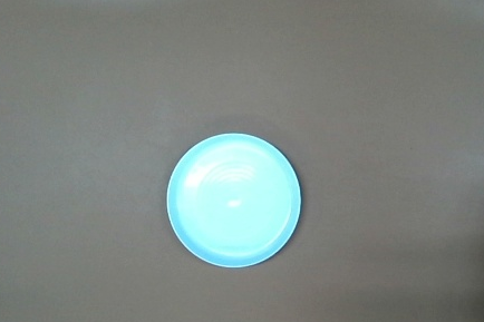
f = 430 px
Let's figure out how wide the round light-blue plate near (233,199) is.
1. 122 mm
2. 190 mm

2. 190 mm

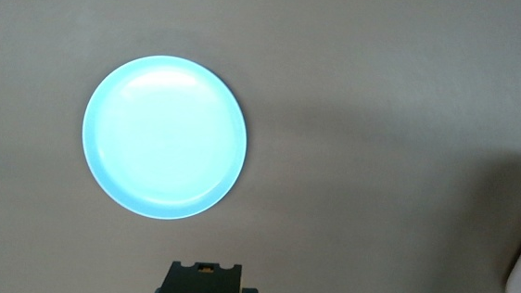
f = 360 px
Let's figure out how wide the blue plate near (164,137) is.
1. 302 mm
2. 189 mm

2. 189 mm

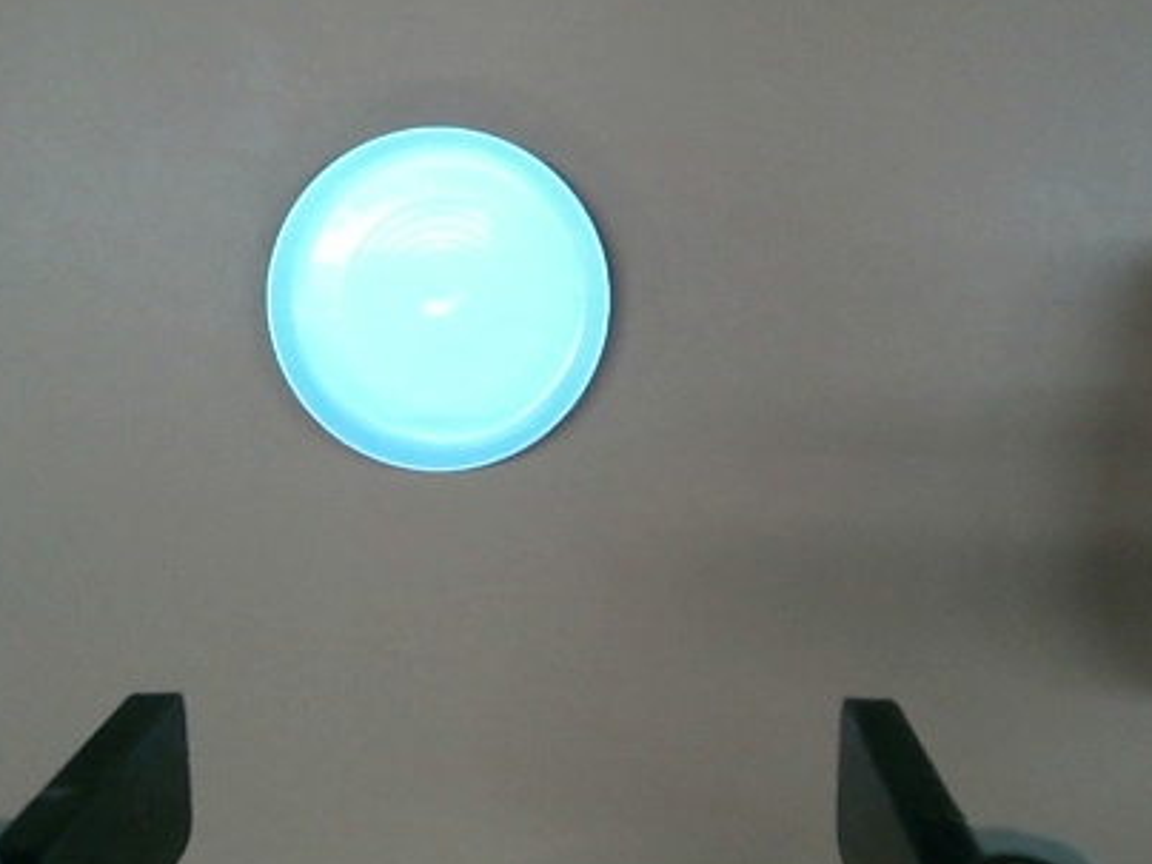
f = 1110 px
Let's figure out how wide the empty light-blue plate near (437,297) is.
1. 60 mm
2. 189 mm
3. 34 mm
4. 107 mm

2. 189 mm

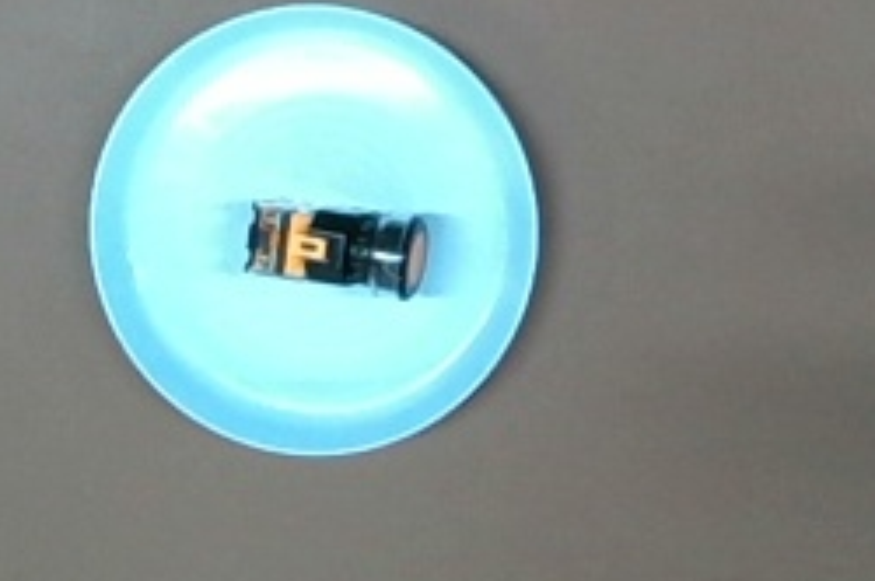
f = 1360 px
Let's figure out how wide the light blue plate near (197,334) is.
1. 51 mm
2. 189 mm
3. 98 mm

2. 189 mm

